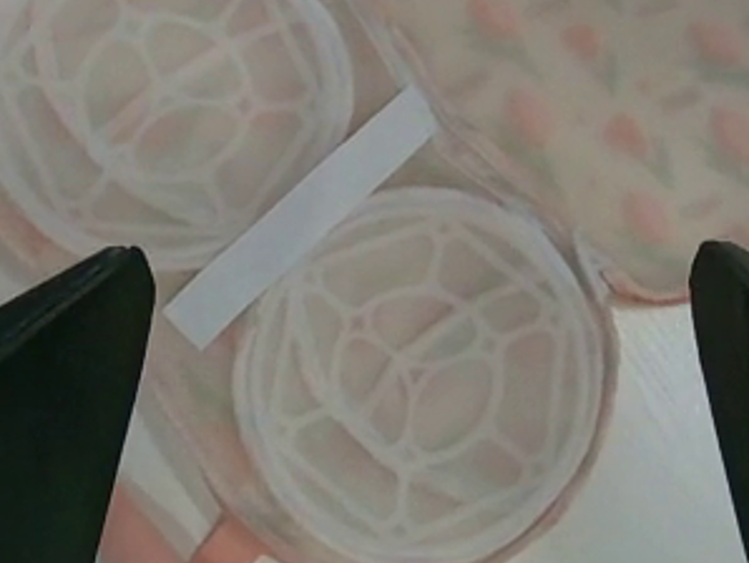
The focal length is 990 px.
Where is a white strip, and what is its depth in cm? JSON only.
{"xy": [310, 222], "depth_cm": 40.8}
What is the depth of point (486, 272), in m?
0.42
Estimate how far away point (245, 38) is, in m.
0.43
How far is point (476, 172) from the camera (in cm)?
43.3
